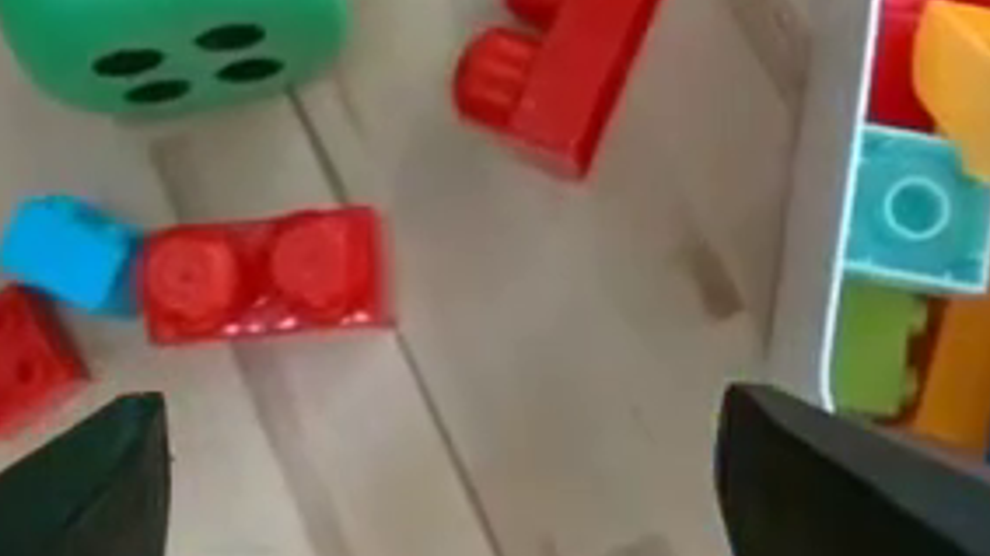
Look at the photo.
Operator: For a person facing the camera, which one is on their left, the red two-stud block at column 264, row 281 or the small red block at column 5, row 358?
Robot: the red two-stud block
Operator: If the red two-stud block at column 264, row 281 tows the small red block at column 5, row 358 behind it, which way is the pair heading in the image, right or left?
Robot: right
